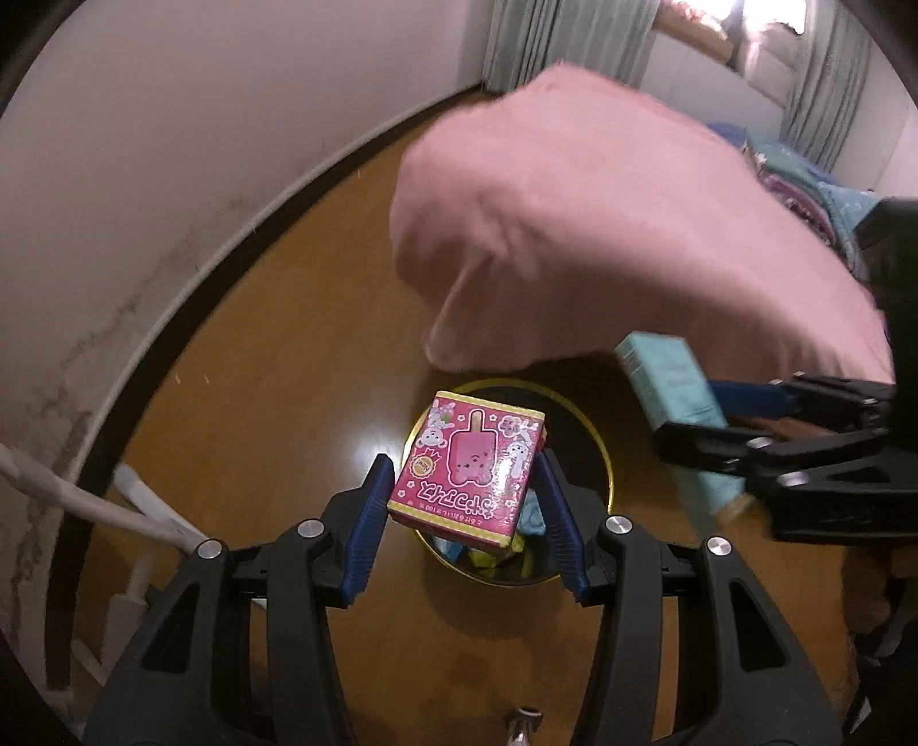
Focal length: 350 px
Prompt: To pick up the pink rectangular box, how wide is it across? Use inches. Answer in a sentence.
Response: I'd say 1.6 inches.

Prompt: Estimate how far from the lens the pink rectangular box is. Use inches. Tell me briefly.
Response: 4.2 inches, roughly.

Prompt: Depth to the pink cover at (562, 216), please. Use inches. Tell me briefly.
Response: 13.0 inches or so.

